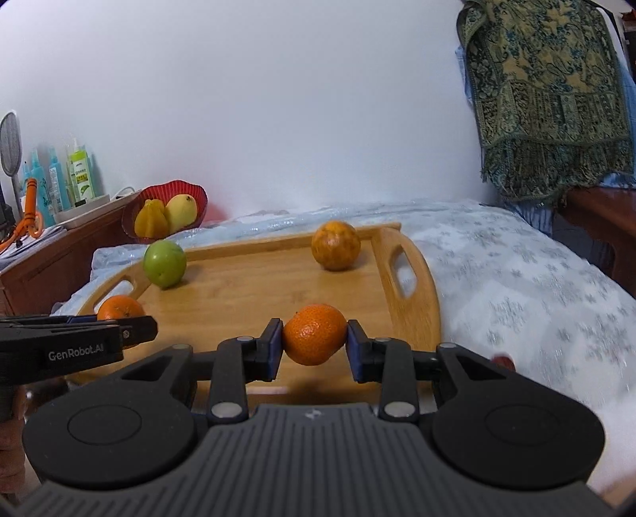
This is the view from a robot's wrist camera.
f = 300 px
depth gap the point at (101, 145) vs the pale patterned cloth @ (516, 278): 45.5 cm
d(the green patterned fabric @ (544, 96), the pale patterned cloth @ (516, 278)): 57.4 cm
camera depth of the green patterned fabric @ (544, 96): 47.8 cm
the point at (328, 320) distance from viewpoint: 12.8 cm
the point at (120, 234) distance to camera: 61.0 cm
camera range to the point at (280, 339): 12.4 cm
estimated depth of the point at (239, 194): 75.9 cm
